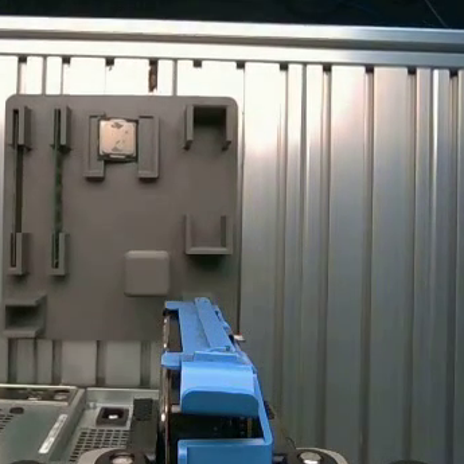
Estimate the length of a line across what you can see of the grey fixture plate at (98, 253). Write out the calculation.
Actual size ≈ 21.8 cm
Opposite edges: (118, 342), (120, 96)
Size in the image = sqrt((120 - 118)^2 + (342 - 96)^2) = 246 px
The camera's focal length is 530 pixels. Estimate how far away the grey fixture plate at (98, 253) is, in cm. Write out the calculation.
Depth = focal length * actual size / size in the image = 530 * 21.8 / 246 = 47.0 cm
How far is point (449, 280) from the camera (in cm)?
48.4
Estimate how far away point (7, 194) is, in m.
0.473
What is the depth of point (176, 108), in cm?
47.5
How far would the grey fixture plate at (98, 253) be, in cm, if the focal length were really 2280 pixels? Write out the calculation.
Depth = focal length * actual size / size in the image = 2280 * 21.8 / 246 = 202.0 cm
